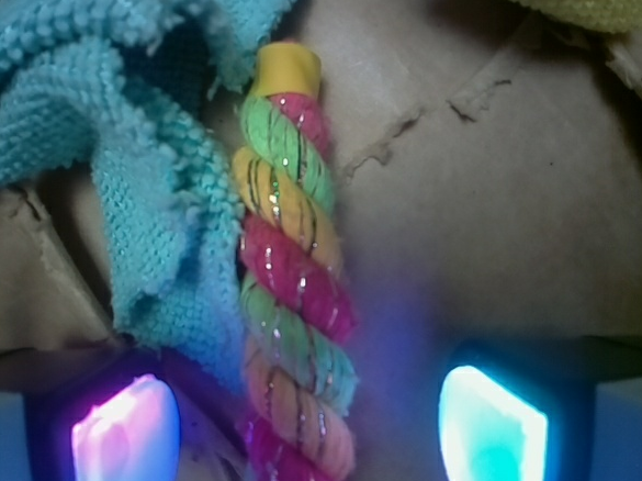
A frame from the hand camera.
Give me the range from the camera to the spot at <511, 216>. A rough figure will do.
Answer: 74 millimetres.
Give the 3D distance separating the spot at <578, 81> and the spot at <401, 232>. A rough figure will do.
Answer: 50 millimetres.
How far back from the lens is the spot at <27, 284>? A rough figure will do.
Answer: 66 millimetres.
